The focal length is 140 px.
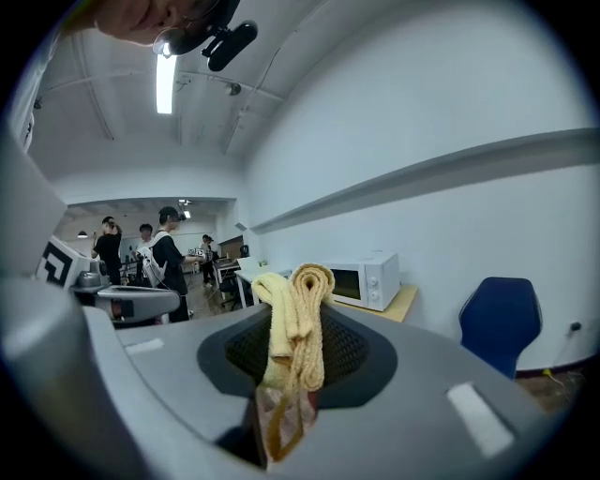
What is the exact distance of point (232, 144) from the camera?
2.687 metres

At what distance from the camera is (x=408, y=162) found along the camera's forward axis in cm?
73.3

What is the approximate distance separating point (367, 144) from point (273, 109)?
6.874 ft

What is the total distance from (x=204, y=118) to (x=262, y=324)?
11.184 ft

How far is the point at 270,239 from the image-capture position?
2526 millimetres

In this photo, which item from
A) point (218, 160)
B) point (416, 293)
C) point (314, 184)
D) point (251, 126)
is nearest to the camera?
point (416, 293)

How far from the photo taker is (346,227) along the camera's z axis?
128.4 cm

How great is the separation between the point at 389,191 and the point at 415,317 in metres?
0.975

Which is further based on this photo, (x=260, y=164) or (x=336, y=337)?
(x=260, y=164)

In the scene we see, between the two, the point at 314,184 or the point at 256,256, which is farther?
the point at 256,256

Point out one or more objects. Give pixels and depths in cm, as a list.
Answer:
- folded yellow cloth (298,315): 8.1 cm

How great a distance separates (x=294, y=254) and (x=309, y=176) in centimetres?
104.1

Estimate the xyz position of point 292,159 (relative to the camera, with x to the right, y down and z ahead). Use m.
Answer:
(-0.093, -0.997, 1.699)

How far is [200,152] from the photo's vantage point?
2.567 meters

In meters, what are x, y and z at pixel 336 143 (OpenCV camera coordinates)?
(0.346, -0.872, 1.168)

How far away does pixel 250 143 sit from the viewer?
2856 millimetres

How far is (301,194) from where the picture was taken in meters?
1.600

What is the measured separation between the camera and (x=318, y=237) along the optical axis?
1.585 metres
